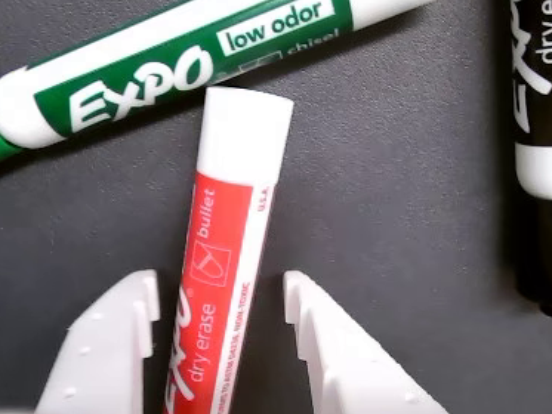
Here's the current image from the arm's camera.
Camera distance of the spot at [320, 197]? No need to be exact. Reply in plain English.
The spot at [320, 197] appears at a camera distance of 11 cm.

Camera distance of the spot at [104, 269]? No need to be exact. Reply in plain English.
The spot at [104, 269] appears at a camera distance of 12 cm.

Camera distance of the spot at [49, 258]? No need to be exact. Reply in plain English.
The spot at [49, 258] appears at a camera distance of 11 cm.

